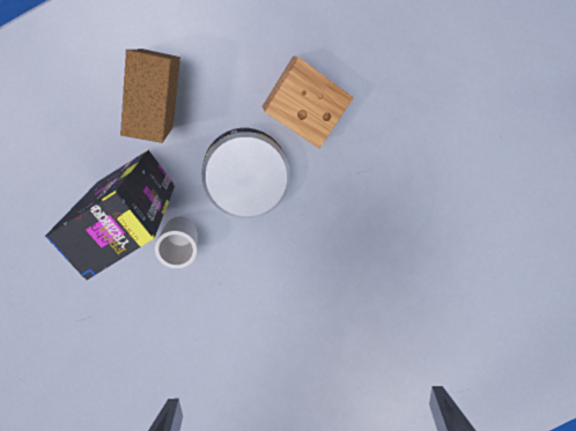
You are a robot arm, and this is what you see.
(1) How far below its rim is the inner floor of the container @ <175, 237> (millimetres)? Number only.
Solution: 46
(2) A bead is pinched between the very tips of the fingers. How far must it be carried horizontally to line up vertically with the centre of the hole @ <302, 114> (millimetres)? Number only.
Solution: 62
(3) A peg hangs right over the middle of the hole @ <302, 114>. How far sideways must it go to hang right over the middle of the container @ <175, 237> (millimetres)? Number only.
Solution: 174
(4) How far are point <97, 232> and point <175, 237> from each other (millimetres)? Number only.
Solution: 162
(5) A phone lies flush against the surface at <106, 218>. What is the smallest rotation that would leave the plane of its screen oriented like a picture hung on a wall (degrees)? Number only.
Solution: 90
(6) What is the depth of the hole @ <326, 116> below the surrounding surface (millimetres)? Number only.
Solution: 13
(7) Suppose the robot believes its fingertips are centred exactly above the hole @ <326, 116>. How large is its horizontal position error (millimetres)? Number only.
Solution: 79
